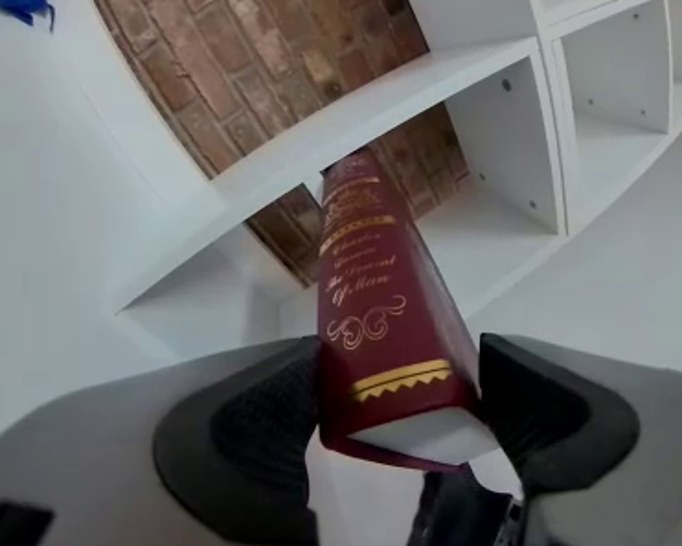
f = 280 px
Measured from the camera, point (153, 296) is 28.8cm away.
Point (510, 124) appears at a camera distance of 25.1cm.
The z-distance from the camera to point (195, 67) is 33.8cm.
